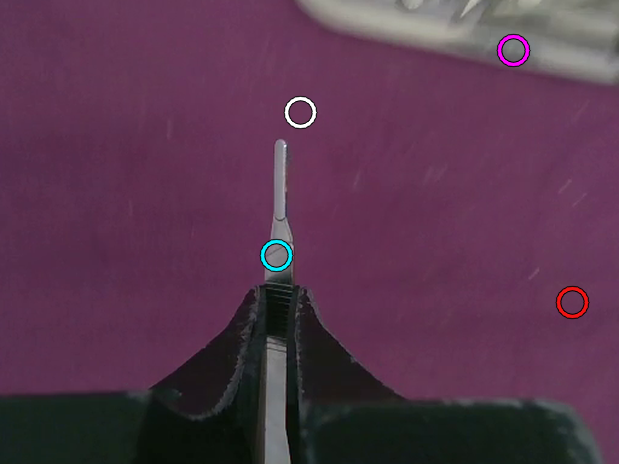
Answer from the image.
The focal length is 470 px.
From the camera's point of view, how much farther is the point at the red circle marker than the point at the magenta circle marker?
0.037m
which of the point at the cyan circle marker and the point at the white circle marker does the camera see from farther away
The point at the white circle marker
